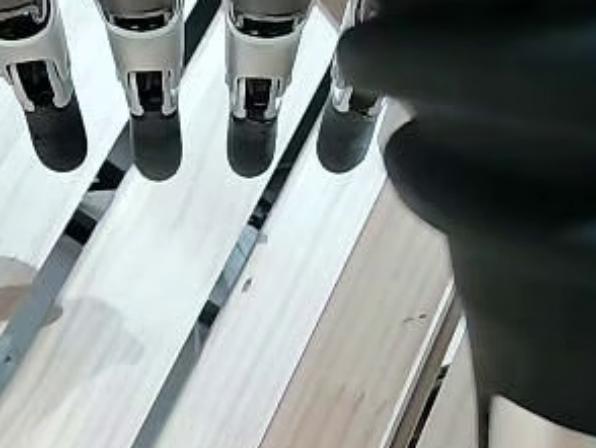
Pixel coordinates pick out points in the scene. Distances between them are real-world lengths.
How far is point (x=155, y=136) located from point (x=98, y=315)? about 105 mm
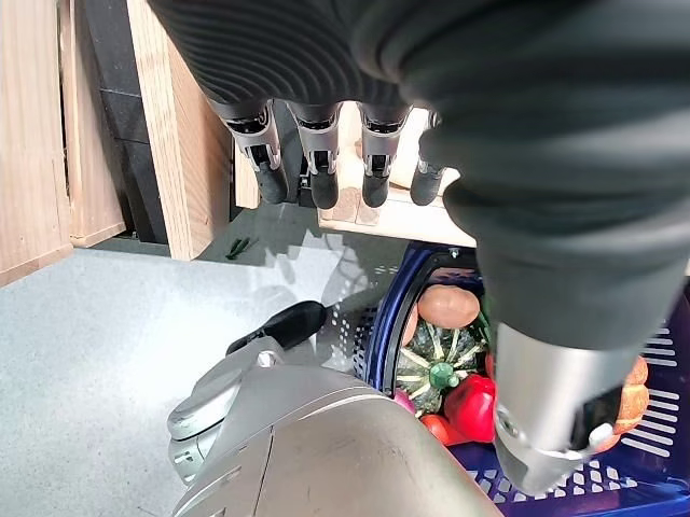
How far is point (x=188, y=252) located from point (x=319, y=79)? about 225 mm
